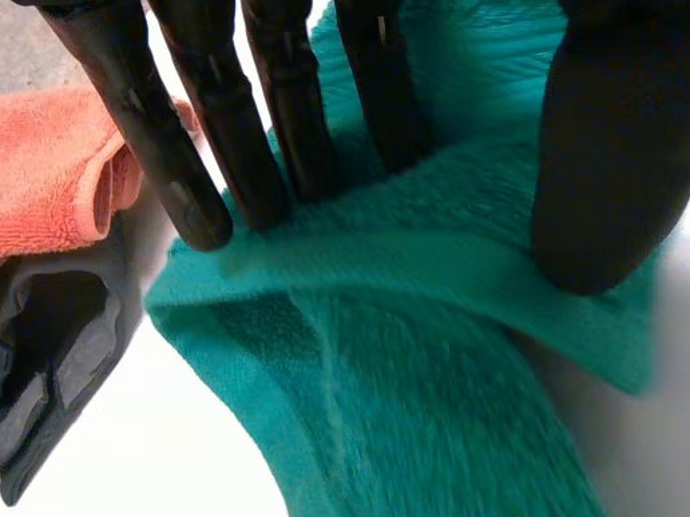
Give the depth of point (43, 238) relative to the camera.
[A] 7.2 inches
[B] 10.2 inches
A

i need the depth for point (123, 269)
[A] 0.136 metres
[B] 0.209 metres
B

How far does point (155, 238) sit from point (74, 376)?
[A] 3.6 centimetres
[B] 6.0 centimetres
B

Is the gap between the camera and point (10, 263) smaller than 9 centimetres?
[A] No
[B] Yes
A

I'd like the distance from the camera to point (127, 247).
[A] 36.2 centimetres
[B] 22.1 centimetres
B

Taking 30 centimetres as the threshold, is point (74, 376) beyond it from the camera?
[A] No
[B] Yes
A

